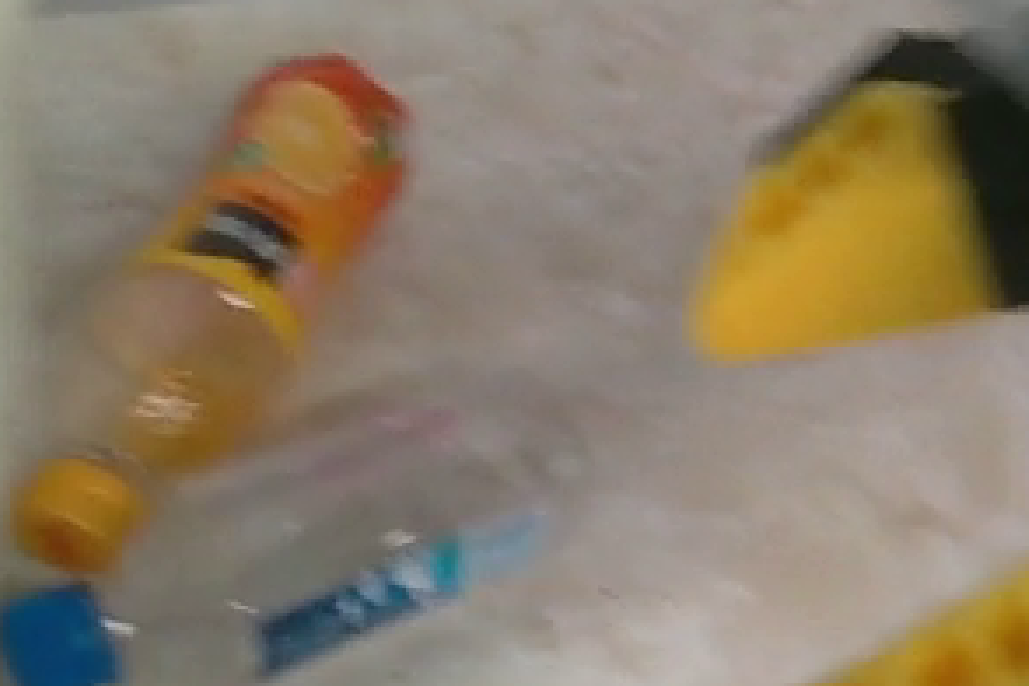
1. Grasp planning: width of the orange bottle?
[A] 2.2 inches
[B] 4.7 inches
[A]
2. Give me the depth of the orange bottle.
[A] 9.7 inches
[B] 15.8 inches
[B]
